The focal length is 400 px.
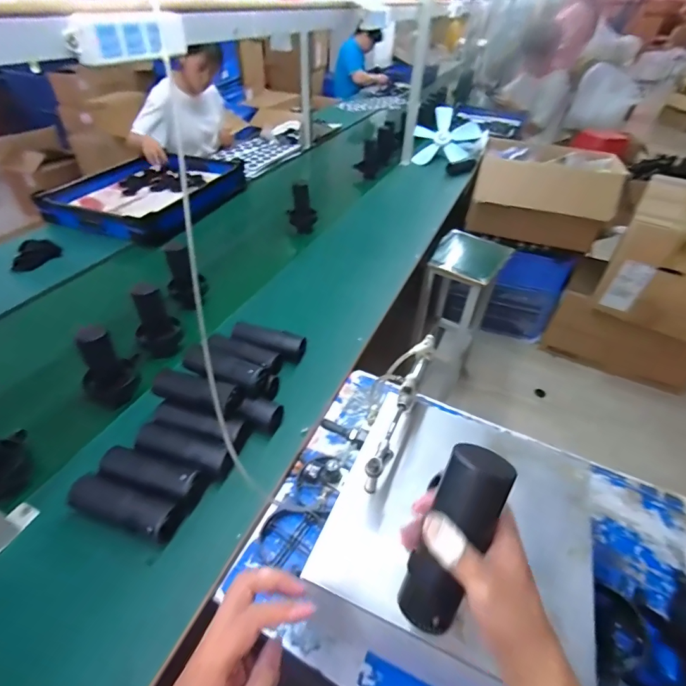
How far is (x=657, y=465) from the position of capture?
1.44 metres

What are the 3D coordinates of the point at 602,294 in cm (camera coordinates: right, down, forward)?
(109.2, -20.4, 166.4)

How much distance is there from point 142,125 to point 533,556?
7.064ft

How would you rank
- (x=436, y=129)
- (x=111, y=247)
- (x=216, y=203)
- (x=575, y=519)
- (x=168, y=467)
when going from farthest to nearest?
(x=436, y=129)
(x=216, y=203)
(x=111, y=247)
(x=168, y=467)
(x=575, y=519)

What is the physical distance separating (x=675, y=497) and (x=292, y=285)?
962mm

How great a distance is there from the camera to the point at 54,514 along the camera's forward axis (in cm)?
61.2

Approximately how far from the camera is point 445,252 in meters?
1.55

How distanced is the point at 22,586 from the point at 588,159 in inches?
91.42

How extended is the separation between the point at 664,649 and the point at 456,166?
1829 millimetres

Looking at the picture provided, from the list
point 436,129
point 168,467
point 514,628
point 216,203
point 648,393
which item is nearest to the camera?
point 514,628

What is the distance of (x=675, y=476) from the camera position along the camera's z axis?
1383 mm

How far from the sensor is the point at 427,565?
14.09 inches

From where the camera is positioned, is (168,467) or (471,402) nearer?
(168,467)

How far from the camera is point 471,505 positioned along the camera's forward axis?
32.7 centimetres

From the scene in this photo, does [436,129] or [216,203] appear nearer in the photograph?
[216,203]

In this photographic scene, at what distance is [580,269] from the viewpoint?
2.15 m

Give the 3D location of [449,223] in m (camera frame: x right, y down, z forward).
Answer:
(0.497, -0.559, 1.851)

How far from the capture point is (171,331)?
0.89 metres

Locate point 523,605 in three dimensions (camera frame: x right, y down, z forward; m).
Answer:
(0.138, 0.201, 0.302)

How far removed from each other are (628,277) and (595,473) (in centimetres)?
118.7

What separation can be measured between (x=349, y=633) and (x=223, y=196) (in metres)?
1.44

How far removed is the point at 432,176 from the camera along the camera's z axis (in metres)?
2.03

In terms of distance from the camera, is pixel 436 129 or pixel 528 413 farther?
pixel 436 129
